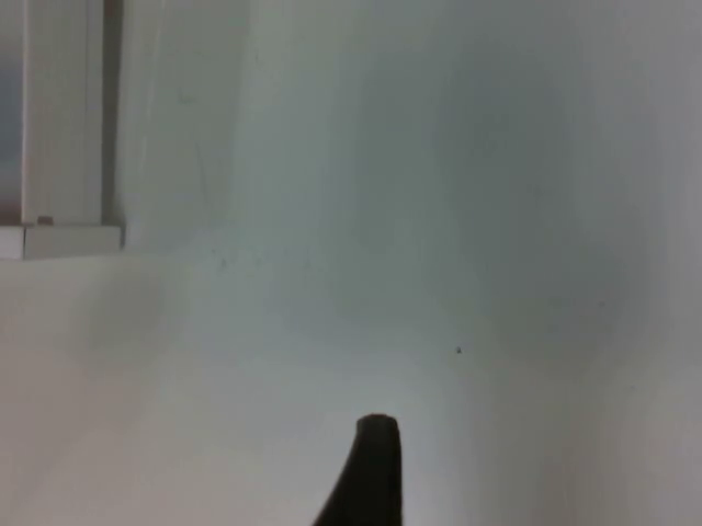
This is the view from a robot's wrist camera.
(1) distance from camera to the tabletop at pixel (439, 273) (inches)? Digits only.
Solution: 11.8
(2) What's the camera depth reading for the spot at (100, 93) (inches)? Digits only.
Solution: 11.5
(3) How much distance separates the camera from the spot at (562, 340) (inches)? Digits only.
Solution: 11.5
